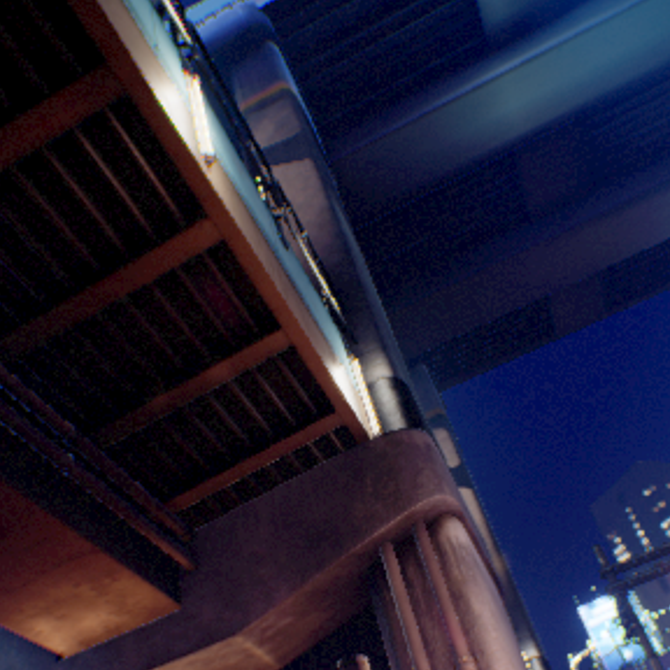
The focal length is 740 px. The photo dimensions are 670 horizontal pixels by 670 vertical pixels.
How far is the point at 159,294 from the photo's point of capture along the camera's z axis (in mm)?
9138

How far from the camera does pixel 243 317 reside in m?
9.70

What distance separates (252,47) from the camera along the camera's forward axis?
23.0 m

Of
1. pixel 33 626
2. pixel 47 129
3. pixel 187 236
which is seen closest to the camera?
pixel 47 129

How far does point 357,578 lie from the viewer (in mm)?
10293

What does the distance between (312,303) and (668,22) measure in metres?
19.0

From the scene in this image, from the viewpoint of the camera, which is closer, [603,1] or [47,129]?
[47,129]

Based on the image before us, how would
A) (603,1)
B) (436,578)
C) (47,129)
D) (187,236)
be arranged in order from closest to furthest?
1. (47,129)
2. (187,236)
3. (436,578)
4. (603,1)

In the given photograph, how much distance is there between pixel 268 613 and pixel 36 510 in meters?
3.36

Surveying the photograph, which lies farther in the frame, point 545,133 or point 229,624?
point 545,133

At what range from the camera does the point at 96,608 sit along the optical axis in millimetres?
10090

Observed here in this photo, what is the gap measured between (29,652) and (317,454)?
5457mm

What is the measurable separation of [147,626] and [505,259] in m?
21.9

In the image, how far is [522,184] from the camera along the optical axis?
28636mm

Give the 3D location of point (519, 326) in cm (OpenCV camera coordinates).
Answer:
(828, -13, 3368)

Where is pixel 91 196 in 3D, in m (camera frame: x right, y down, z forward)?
(-2.55, -1.36, 8.41)

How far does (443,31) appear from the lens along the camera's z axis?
25234 mm

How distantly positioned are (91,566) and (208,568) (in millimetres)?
1835

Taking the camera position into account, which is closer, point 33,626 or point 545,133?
point 33,626

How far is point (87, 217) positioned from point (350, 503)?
16.5 feet

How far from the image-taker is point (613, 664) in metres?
38.3

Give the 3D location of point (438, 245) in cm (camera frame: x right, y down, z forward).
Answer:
(405, -318, 3001)

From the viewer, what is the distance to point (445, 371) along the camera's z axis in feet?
114
